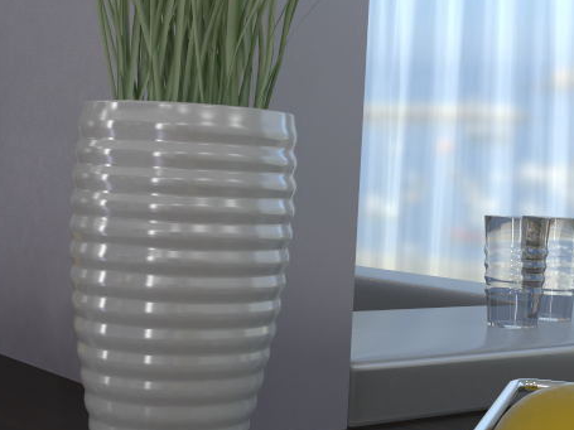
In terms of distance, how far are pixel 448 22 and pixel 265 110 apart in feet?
14.1

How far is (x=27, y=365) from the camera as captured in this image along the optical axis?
1176 millimetres

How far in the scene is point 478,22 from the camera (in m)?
4.71

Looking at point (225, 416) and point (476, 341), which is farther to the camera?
point (476, 341)

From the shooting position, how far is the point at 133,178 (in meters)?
0.69

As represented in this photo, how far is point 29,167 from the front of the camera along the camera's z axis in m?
1.20

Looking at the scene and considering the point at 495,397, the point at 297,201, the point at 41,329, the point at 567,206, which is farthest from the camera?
the point at 567,206

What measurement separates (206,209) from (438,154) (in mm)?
4286

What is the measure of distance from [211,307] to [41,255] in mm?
513

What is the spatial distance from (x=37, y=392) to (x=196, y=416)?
0.36m

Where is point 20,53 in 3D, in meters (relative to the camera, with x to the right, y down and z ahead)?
(-0.29, -0.18, 1.23)

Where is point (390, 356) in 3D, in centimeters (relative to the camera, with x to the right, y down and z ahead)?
(9, 12, 97)

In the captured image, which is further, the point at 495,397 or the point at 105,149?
the point at 495,397

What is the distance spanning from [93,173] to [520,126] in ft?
12.9

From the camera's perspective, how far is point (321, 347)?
911 millimetres

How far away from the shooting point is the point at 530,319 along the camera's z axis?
1.19 m

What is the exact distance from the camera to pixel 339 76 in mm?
908

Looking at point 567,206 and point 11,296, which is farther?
point 567,206

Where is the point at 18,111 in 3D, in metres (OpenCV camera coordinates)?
(-0.29, -0.11, 1.23)

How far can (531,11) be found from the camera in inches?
175

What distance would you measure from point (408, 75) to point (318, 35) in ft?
13.6

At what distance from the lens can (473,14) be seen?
470 centimetres

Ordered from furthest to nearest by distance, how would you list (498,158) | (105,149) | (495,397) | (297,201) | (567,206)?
1. (498,158)
2. (567,206)
3. (495,397)
4. (297,201)
5. (105,149)
